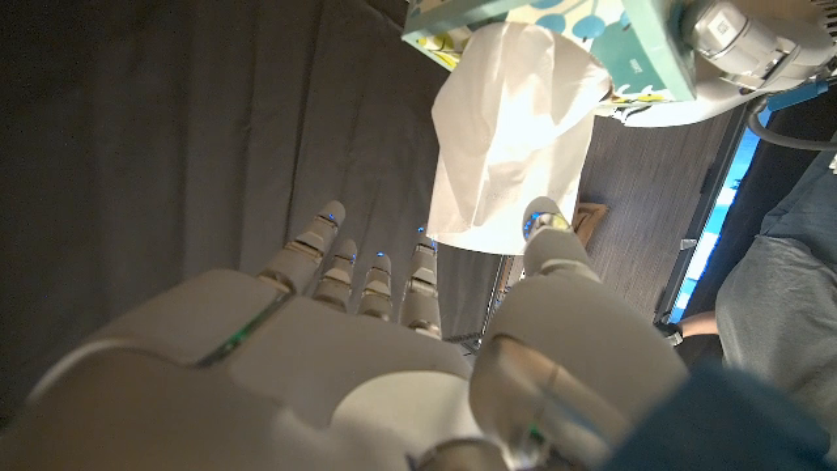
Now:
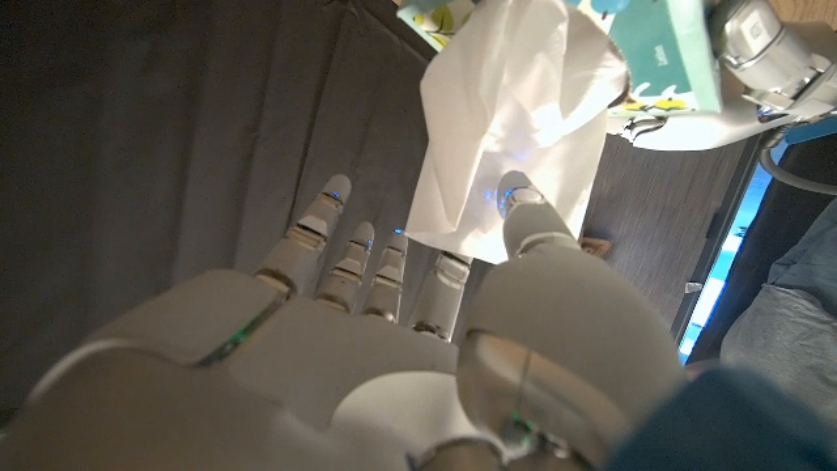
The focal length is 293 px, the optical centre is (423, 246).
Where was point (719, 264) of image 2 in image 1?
[714, 218]
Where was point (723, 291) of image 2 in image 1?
[718, 242]
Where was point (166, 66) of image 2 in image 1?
[154, 65]
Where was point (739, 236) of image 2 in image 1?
[733, 188]
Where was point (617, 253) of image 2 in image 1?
[614, 215]
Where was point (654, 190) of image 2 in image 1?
[648, 149]
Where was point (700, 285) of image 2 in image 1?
[694, 241]
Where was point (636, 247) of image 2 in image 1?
[631, 209]
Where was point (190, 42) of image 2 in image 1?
[174, 38]
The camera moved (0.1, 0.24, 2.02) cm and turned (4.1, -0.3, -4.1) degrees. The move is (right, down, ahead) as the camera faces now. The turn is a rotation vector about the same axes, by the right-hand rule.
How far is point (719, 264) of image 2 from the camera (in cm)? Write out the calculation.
Same point in image 1: (714, 218)
Lens distortion: small
Without the rotation = (714, 218) rotated by (-4.1, 0.3, 4.1) degrees = (717, 260)
Disparity in y = 260 - 264 = -4 px, too small to triangulate
Estimated depth: about 191.1 cm
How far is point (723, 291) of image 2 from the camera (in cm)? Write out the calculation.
Same point in image 1: (718, 242)
Lens distortion: small
Without the rotation = (718, 242) rotated by (-4.1, 0.3, 4.1) degrees = (721, 284)
Disparity in y = 284 - 291 = -7 px, too small to triangulate
Estimated depth: about 187.7 cm
